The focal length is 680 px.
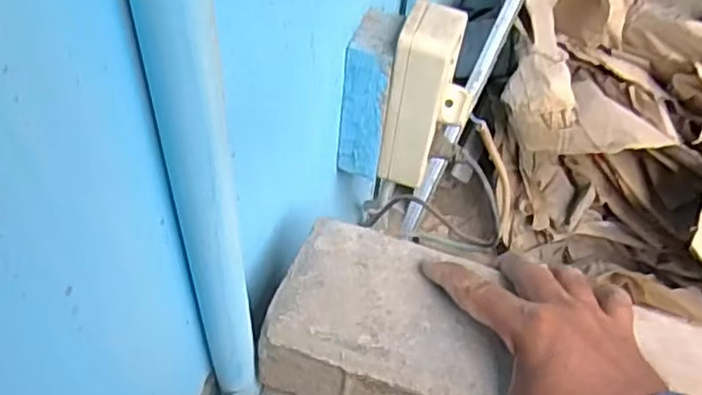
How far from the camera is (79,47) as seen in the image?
0.205 metres

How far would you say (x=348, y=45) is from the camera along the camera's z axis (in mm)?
512

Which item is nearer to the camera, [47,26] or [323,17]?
[47,26]

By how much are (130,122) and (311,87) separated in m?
0.222

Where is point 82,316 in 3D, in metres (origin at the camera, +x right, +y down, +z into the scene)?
(-0.099, 0.044, 0.252)

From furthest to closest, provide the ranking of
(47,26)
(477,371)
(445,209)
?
(445,209)
(477,371)
(47,26)

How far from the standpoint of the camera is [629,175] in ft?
3.176

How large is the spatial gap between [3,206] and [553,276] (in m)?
0.298

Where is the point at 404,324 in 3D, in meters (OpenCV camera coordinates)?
(0.032, 0.075, 0.397)

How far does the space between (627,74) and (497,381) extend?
0.639 metres

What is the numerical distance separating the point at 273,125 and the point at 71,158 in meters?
0.188

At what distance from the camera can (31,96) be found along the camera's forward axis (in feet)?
0.627

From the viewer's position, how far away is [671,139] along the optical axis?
0.863m

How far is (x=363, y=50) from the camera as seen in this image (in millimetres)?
509

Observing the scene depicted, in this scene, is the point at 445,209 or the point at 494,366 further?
the point at 445,209

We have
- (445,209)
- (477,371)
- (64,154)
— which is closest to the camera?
(64,154)

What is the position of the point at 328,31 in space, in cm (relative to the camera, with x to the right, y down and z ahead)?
(-1.5, -10.9, 45.3)

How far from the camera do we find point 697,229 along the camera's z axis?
79.4 cm

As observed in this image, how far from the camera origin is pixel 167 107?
251 millimetres

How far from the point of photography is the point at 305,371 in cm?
39.8

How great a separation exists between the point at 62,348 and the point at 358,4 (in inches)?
13.78

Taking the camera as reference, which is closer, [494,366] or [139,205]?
[139,205]

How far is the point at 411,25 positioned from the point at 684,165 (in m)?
0.561
